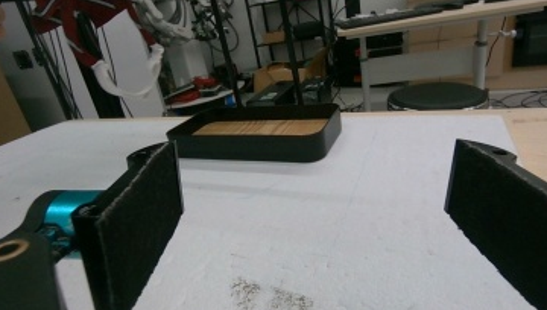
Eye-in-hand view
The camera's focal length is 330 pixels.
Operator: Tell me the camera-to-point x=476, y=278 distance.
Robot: about 17.5 centimetres
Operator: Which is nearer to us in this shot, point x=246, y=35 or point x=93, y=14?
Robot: point x=93, y=14
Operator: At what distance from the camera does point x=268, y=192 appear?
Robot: about 29.4 centimetres
